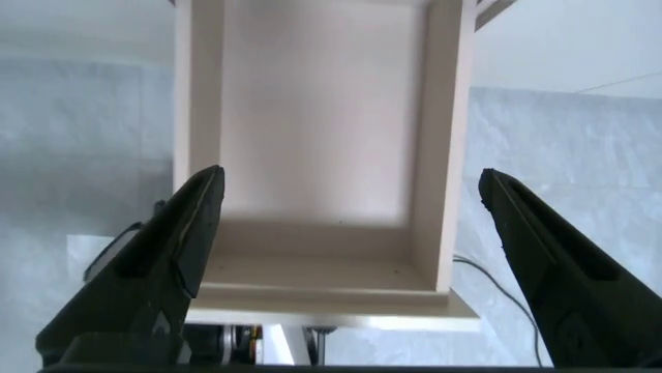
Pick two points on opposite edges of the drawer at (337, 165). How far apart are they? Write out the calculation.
Physical span ≈ 36.2 cm
Edges: (175, 165), (461, 165)
Span in pixels = 461 − 175 = 286 px
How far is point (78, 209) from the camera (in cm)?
91.0
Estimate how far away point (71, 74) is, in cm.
87.6
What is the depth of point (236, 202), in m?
0.549
